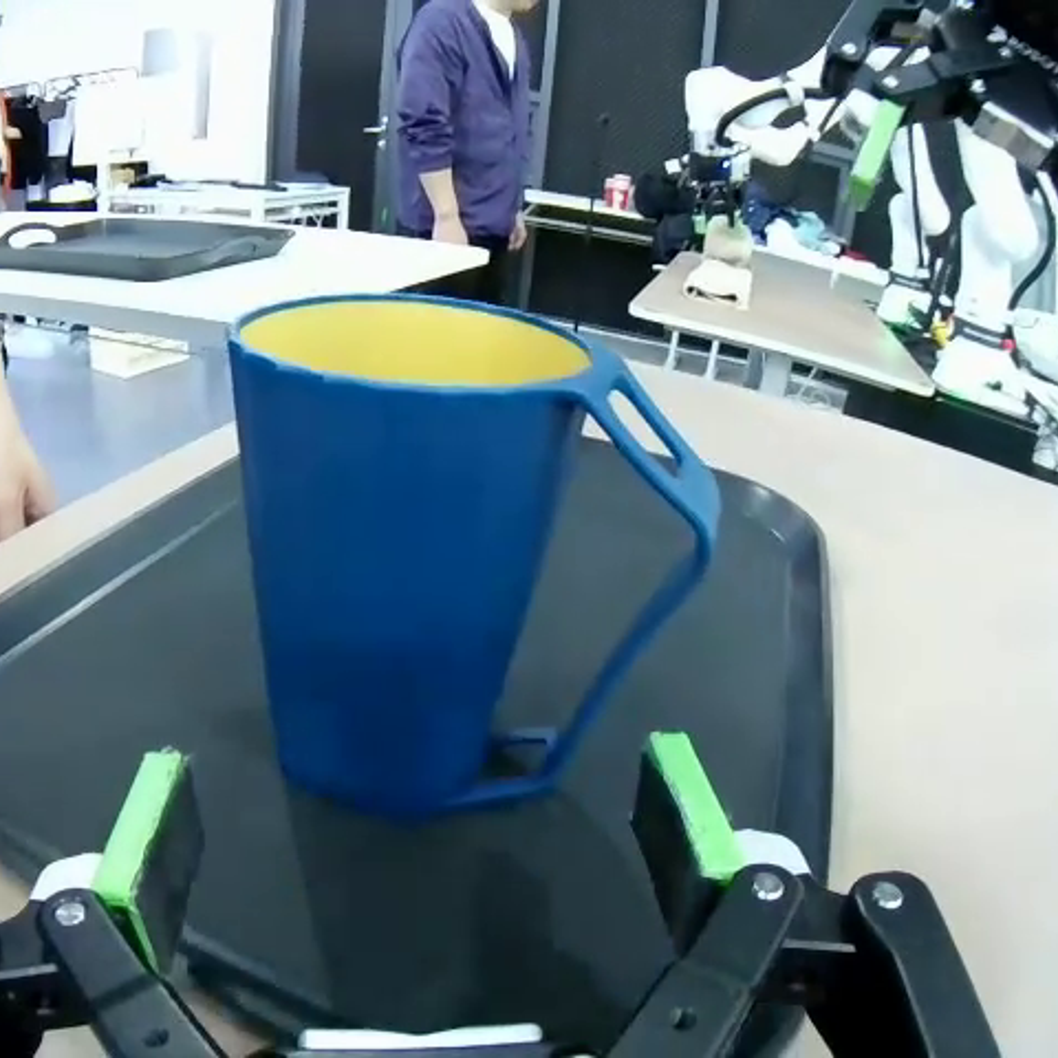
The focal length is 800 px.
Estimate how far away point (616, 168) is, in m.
4.043
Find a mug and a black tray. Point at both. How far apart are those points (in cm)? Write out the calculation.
Mug: pixel (408, 424), depth ≈ 13.8 cm
Black tray: pixel (336, 915), depth ≈ 17.3 cm
Gap across the image ≈ 10.9 cm
Depth gap = 17.3 - 13.8 = 3.5 cm
Total distance = √(gap across the image² + depth gap²) = √(10.9² + 3.5²) = 11.4 cm
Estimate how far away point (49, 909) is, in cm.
9.7
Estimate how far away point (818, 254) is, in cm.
310.5
